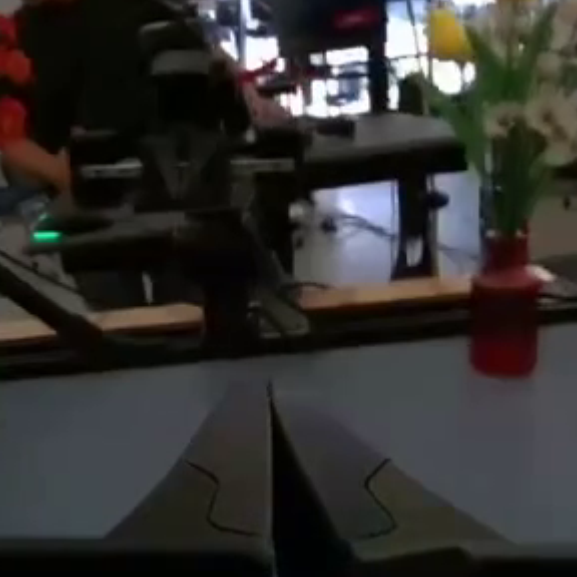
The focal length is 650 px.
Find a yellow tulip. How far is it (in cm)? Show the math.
Location: (449, 43)
Edge pixels: (446, 8), (451, 60)
Size in the image = √((451 - 446)² + (60 - 8)²) = 52 px
Actual size ≈ 3.9 cm
Distance from the camera = focal length · actual size / size in the image = 650 · 3.9 / 52 = 48.8 cm
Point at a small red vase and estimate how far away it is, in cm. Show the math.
Location: (507, 283)
Edge pixels: (503, 377), (508, 237)
Size in the image = √((508 - 503)² + (377 - 237)²) = 140 px
Actual size ≈ 12.8 cm
Distance from the camera = focal length · actual size / size in the image = 650 · 12.8 / 140 = 59.4 cm
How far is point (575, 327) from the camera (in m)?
0.664
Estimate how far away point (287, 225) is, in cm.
106.7
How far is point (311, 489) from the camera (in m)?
0.070
